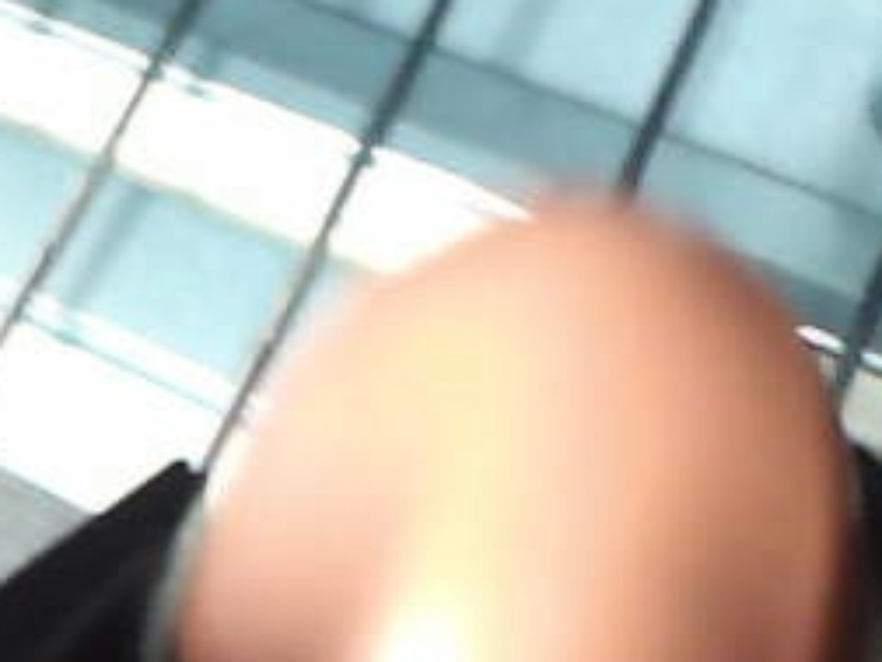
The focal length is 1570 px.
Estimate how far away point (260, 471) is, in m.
0.107
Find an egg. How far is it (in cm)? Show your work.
Location: (519, 611)
Edges: (183, 584), (859, 584)
Apparent span = 859 - 183 = 676 px
Physical span ≈ 4.3 cm
Distance from the camera = focal length · physical span / apparent span = 1570 · 4.3 / 676 = 10.0 cm
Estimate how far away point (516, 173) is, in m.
0.203
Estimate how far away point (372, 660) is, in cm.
9.2
